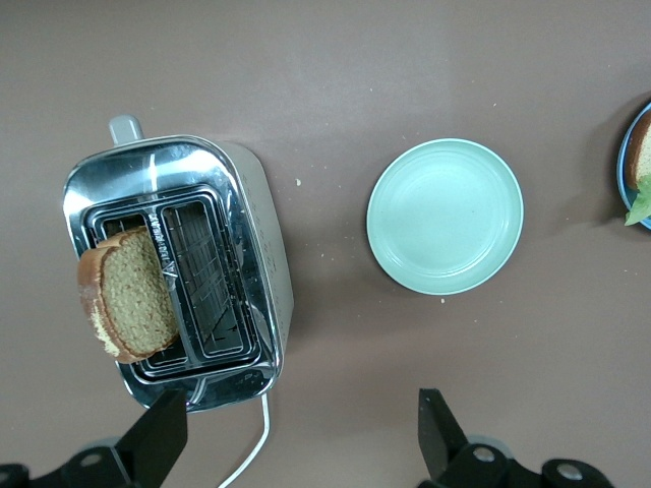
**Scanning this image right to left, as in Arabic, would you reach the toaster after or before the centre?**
After.

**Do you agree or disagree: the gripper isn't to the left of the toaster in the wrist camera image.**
Agree.

